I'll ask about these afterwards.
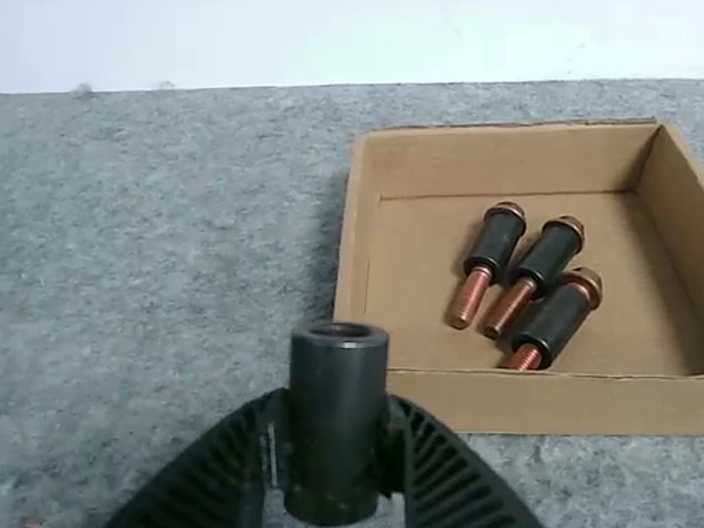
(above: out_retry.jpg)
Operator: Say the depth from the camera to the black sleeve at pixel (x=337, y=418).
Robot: approx. 0.110 m
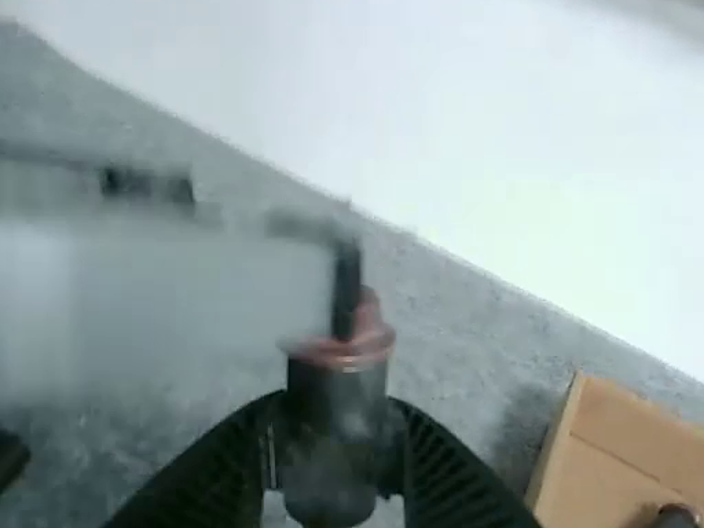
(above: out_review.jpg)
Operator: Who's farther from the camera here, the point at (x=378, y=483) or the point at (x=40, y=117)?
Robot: the point at (x=40, y=117)
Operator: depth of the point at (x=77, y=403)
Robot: approx. 0.272 m
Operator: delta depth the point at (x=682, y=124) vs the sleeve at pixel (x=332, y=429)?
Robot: approx. 0.284 m
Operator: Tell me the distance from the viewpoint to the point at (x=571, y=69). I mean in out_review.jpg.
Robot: approx. 0.418 m
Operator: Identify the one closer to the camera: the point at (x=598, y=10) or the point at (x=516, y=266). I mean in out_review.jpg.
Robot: the point at (x=598, y=10)
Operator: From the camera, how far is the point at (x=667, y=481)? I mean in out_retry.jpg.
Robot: approx. 0.208 m
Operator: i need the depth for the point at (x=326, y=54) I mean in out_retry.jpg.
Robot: approx. 0.442 m
